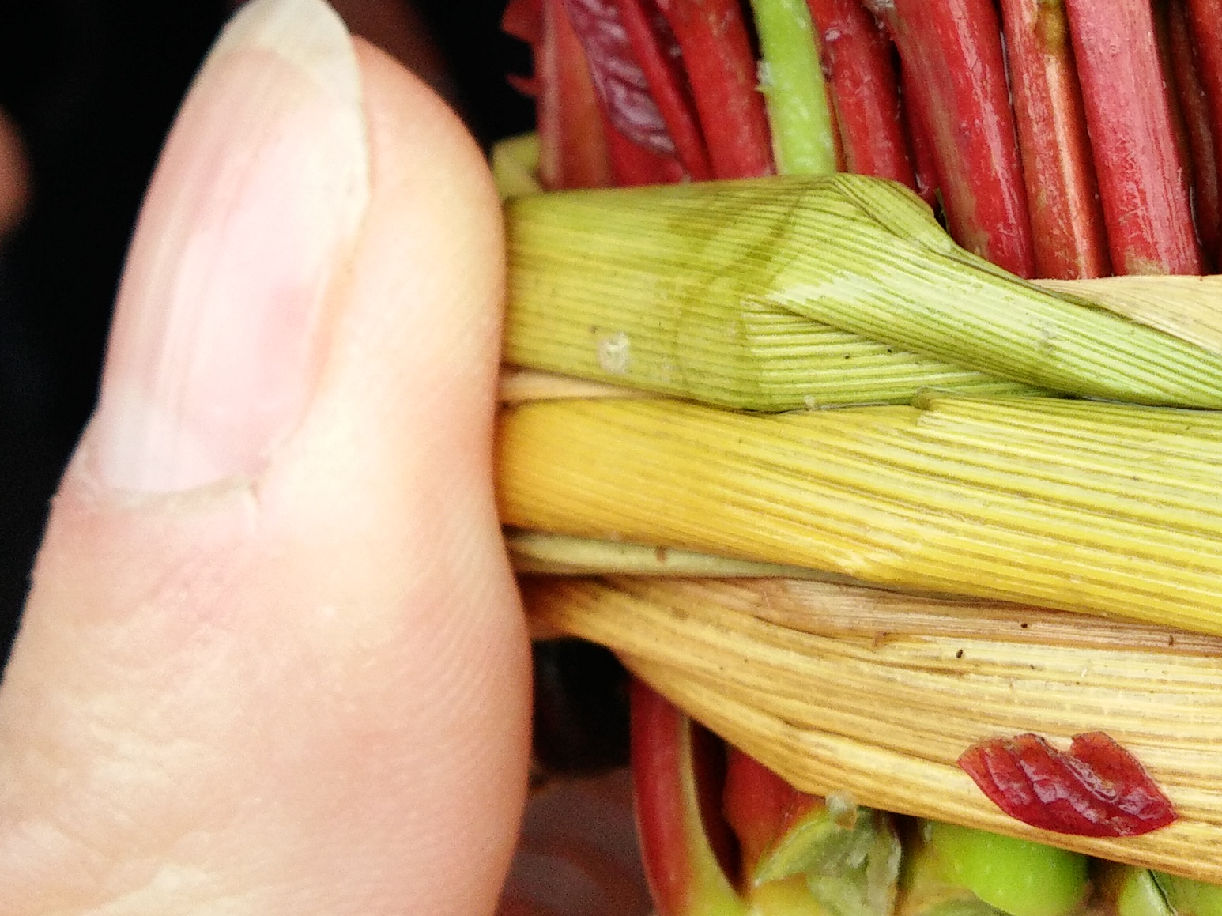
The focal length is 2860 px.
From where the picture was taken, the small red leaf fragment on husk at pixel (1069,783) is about 138 mm away.
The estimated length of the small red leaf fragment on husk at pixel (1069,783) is 10 mm.
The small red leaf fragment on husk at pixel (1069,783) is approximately 5 mm in width.
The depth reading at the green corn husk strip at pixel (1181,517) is 135 mm.
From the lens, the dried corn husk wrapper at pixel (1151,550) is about 135 mm away.
